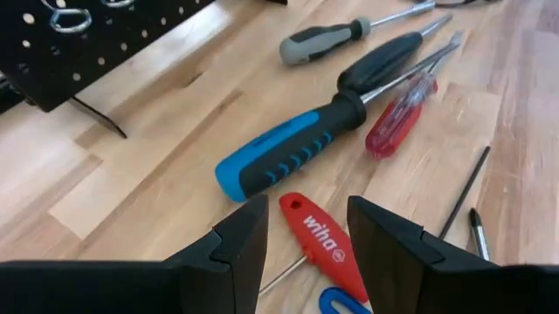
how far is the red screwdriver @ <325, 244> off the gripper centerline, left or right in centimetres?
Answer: 1.6cm right
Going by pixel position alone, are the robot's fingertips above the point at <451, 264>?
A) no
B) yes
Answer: B
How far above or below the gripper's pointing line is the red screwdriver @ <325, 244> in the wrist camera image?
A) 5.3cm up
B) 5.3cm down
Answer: B
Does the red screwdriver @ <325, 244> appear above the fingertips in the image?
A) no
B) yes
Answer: A
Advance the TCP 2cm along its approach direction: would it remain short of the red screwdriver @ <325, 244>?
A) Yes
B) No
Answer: A
